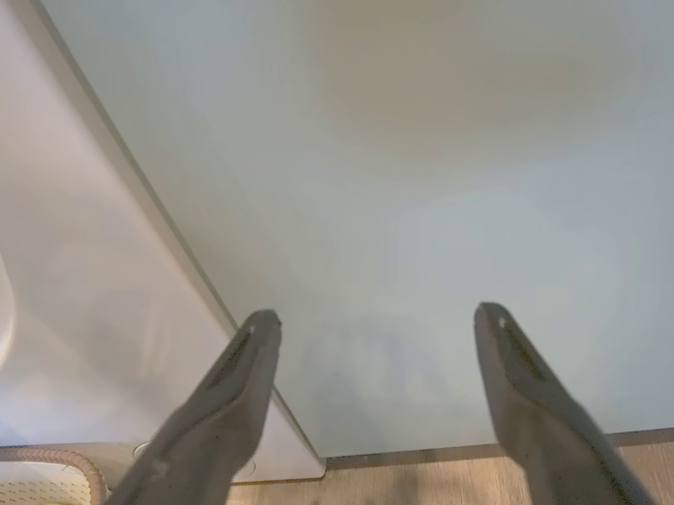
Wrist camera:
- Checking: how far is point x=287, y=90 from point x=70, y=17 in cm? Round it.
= 8
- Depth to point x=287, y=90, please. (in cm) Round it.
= 19
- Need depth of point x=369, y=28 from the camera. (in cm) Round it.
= 17
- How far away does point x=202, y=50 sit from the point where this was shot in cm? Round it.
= 18
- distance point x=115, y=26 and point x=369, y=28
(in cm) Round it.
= 9
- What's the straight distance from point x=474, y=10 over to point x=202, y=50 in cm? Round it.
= 10
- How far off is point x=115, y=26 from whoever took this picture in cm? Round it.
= 18
